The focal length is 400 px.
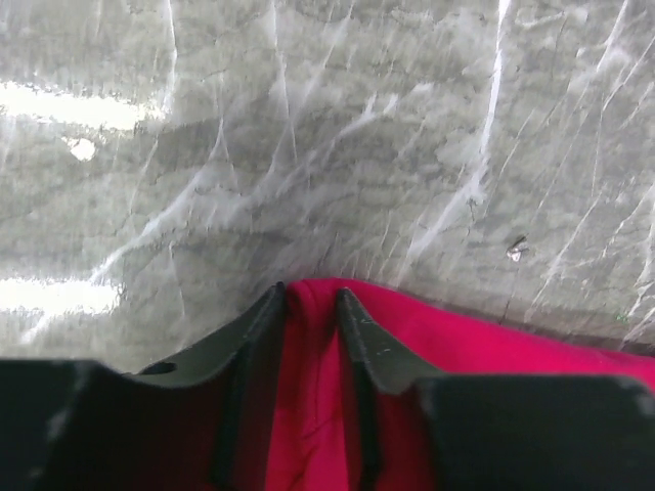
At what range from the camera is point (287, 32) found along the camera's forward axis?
0.433 feet

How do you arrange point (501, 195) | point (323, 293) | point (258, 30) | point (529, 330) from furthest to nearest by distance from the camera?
point (529, 330)
point (501, 195)
point (323, 293)
point (258, 30)

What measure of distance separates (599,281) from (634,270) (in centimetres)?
2.5

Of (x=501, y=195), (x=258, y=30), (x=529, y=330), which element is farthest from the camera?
(x=529, y=330)

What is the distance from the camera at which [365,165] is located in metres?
0.15

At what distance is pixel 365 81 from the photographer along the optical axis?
14.4 cm

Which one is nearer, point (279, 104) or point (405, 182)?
point (279, 104)

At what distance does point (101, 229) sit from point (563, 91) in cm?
19.1

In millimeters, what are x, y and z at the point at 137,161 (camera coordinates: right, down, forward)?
(-60, -28, 128)

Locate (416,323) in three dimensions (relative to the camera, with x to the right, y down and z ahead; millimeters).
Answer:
(37, 31, 163)

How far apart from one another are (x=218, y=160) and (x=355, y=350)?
0.08 metres

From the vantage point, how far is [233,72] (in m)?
0.13

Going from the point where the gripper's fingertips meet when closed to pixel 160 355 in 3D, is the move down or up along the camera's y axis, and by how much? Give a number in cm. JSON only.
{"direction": "down", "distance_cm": 2.1}

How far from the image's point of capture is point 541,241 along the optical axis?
188mm

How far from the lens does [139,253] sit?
134mm

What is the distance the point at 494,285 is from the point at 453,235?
36mm

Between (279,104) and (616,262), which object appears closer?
(279,104)

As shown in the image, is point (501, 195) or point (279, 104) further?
point (501, 195)

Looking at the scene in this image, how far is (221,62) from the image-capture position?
0.13 metres

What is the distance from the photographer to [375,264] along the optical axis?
0.16 m

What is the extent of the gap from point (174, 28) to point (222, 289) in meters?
0.09

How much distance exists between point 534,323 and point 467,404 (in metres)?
0.19

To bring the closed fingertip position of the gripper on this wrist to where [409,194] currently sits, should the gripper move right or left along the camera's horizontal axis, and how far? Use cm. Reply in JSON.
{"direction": "right", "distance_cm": 3.9}

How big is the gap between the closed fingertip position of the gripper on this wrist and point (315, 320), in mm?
10

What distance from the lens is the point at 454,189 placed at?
166 millimetres

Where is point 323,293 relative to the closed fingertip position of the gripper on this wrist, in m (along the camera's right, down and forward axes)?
(0.005, -0.001, 0.004)

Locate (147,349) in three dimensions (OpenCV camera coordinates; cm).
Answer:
(-6.4, 3.6, 14.3)
